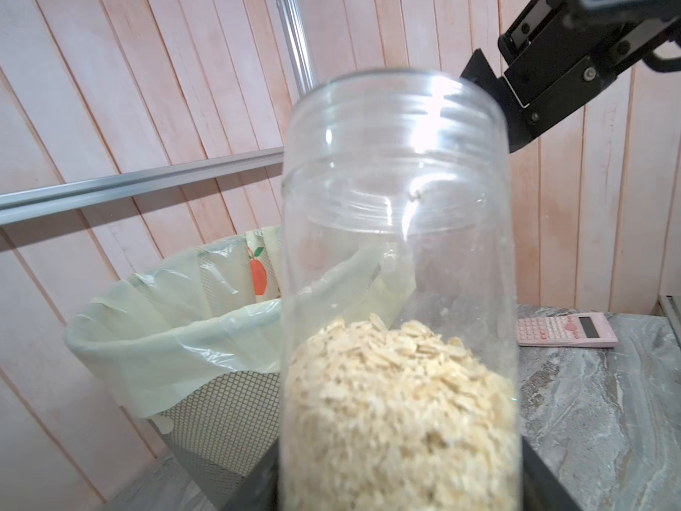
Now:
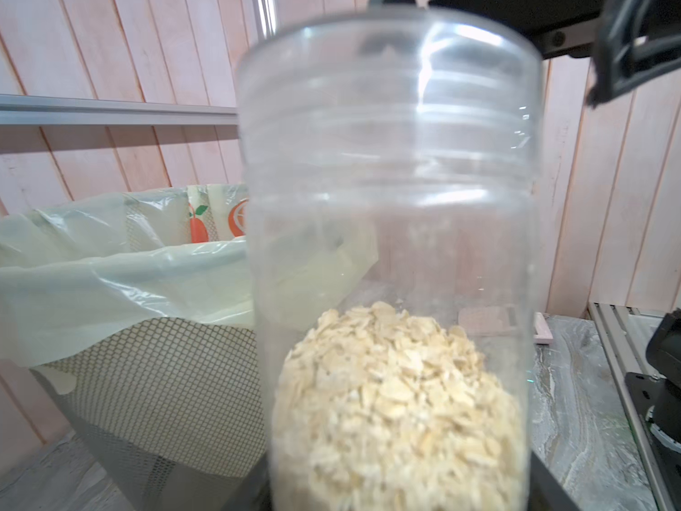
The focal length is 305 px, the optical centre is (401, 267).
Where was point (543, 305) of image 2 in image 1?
[604, 303]
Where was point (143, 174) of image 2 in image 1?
[210, 220]
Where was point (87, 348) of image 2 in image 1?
[178, 401]
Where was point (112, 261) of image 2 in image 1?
[190, 329]
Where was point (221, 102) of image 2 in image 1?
[268, 144]
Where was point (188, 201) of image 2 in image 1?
[247, 246]
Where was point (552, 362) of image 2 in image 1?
[618, 367]
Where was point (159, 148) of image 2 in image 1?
[221, 195]
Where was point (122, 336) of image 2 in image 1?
[203, 389]
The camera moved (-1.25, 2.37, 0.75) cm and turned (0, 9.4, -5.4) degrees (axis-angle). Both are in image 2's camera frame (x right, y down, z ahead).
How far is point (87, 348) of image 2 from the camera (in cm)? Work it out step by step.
Match in image 1: (178, 401)
Lens distortion: small, but non-square pixels can throw off triangulation
Depth by eye ≈ 15.3 cm
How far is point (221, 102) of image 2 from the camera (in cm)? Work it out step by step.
Match in image 1: (268, 144)
Lens distortion: small, but non-square pixels can throw off triangulation
Depth by eye ≈ 61.5 cm
